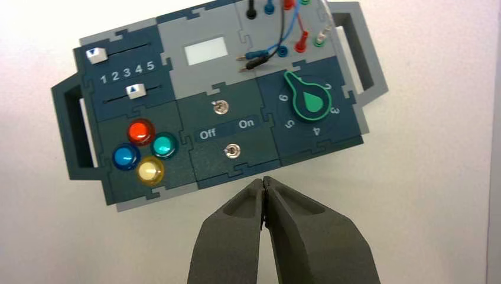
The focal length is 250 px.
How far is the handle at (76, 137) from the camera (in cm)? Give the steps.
Real size ≈ 12.4 cm
Endpoints: (64, 80), (85, 179)
Size in pixels = √((85 - 64)² + (179 - 80)²) = 101 px
Distance = focal length · real size / size in pixels = 250 · 12.4 / 101 = 30.7 cm
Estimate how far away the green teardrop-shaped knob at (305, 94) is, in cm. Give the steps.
Real size ≈ 3.7 cm
Endpoints: (297, 113), (311, 83)
Size in pixels = √((311 - 297)² + (113 - 83)²) = 33 px
Distance = focal length · real size / size in pixels = 250 · 3.7 / 33 = 28.0 cm
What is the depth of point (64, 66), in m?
0.393
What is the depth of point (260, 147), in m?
0.289
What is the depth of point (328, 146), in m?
0.287
